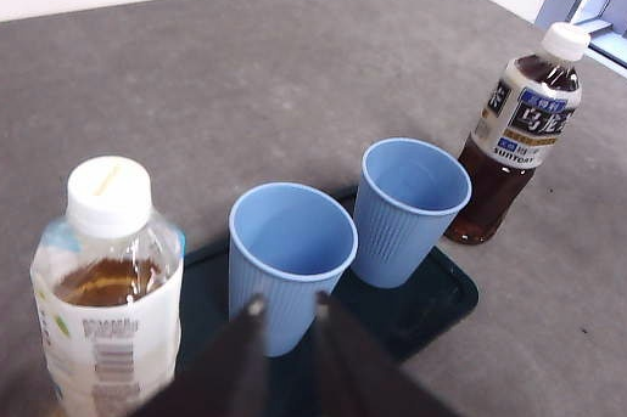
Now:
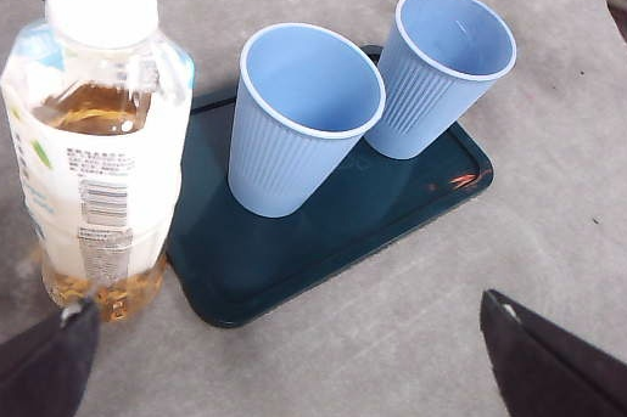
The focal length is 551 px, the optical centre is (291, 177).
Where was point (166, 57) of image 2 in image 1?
[161, 235]
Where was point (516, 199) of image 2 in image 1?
[504, 317]
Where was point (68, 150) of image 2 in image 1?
[84, 320]
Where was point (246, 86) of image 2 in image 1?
[235, 243]
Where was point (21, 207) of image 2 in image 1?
[42, 370]
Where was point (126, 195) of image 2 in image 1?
[132, 353]
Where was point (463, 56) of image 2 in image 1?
[428, 193]
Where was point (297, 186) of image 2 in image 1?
[290, 326]
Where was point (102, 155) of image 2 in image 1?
[111, 321]
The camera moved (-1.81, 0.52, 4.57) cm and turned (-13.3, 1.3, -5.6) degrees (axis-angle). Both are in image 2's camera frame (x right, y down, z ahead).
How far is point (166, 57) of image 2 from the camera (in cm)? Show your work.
In image 1: (161, 235)
Lens distortion: small
Corrected for the turn = (161, 235) rotated by (13.3, -1.3, 5.6) degrees = (148, 93)
Disparity in y = 93 - 57 = 36 px
Pixels from centre = 93 - 177 = -84 px
Depth = (focal length · move down - pixels from centre · move ahead) / disparity = (551 · 0.52 - (-84) · 4.57) / 36 = (286.52 - (-383.88)) / 36 = 670.4 / 36 = 18.6 cm
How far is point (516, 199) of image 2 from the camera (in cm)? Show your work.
In image 1: (504, 317)
Lens distortion: small
Corrected for the turn = (504, 317) rotated by (13.3, -1.3, 5.6) degrees = (475, 204)
Disparity in x = 475 - 516 = -41 px
Pixels from centre = 475 - 291 = 184 px
Depth = (focal length · move right - pixels from centre · move ahead) / disparity = (551 · (-1.81) - 184 · 4.57) / (-41) = (-997.31 - 840.88) / (-41) = -1838.19 / (-41) = 44.8 cm
